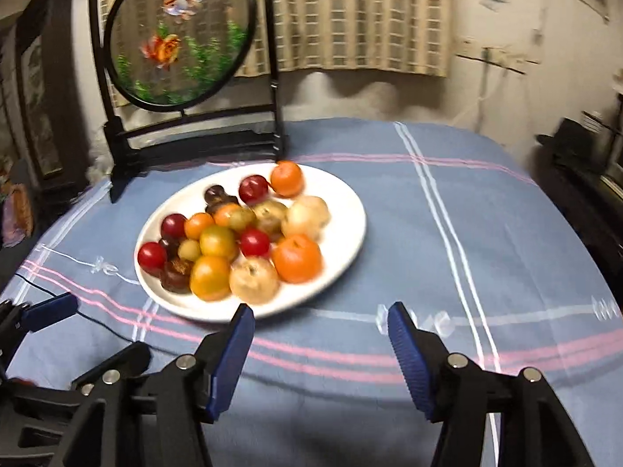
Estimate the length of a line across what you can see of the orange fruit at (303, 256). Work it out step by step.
True size ≈ 4.1 cm
Opposite edges: (276, 269), (320, 249)
Apparent size = √((320 - 276)² + (269 - 249)²) = 48 px
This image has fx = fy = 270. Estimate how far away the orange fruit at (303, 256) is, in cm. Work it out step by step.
Distance from the camera = focal length × true size / apparent size = 270 × 4.1 / 48 = 23.1 cm
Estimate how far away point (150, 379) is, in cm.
6.5
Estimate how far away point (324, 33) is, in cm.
71.7
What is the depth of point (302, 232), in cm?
25.1
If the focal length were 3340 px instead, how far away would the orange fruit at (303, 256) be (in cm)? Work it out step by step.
Distance from the camera = focal length × true size / apparent size = 3340 × 4.1 / 48 = 285.3 cm
